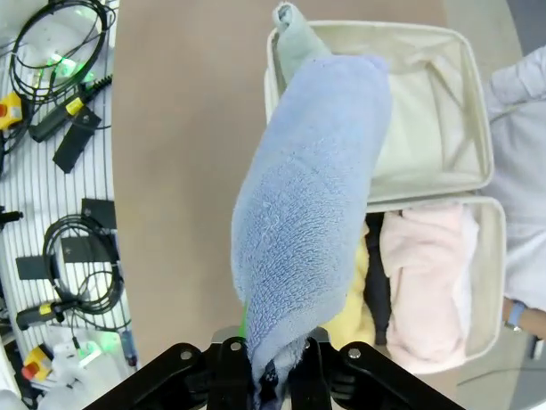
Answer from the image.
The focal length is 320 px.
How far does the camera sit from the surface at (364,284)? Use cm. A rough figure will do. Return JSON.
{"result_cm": 40}
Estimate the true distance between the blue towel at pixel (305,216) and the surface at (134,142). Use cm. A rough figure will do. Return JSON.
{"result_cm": 47}
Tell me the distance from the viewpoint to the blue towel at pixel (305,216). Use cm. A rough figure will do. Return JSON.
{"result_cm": 10}
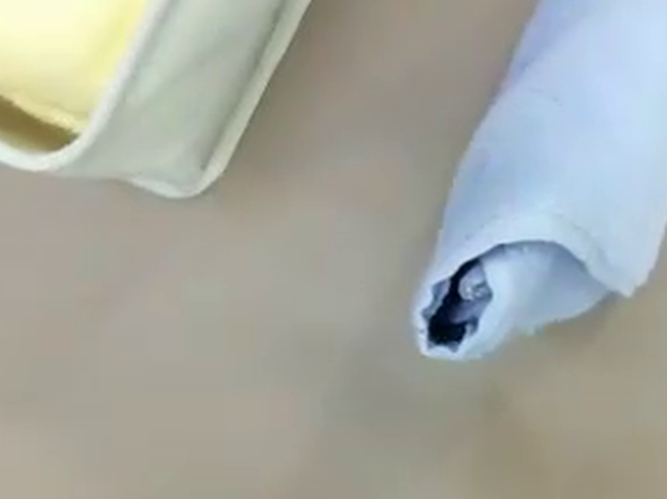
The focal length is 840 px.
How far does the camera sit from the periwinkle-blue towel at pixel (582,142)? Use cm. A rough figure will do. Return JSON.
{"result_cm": 25}
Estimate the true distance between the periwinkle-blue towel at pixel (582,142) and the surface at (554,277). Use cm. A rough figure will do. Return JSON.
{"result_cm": 4}
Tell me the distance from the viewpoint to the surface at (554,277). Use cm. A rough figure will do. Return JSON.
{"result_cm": 25}
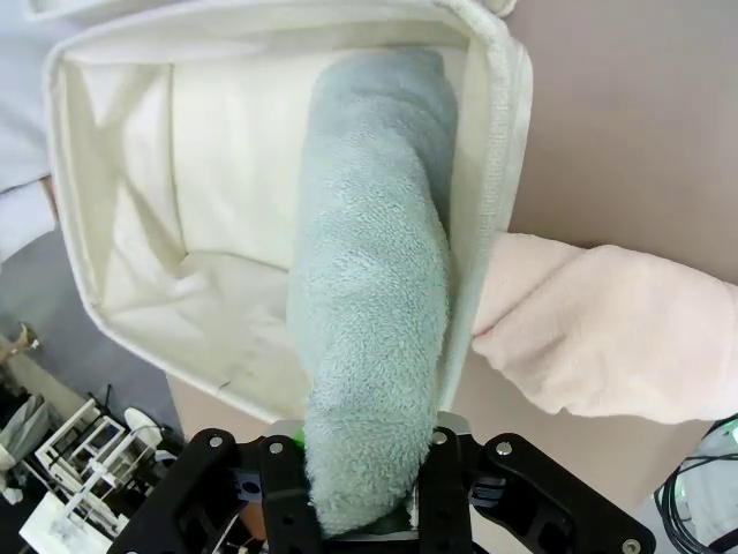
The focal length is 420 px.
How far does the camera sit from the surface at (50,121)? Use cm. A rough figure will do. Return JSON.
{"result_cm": 21}
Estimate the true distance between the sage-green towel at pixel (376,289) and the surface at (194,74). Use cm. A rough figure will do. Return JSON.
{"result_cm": 26}
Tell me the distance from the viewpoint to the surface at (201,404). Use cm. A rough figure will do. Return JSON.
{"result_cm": 49}
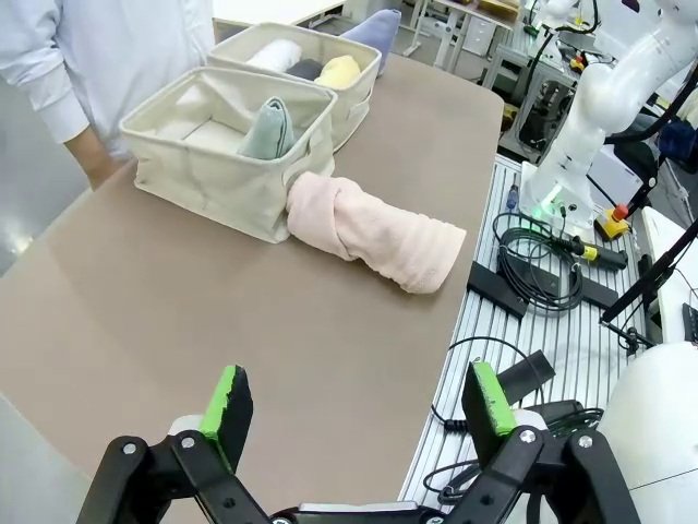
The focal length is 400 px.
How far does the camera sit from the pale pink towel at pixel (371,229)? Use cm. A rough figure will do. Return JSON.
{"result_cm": 49}
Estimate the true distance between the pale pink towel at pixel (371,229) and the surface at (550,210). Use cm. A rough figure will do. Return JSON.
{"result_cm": 65}
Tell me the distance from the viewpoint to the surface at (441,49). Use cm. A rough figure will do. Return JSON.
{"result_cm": 230}
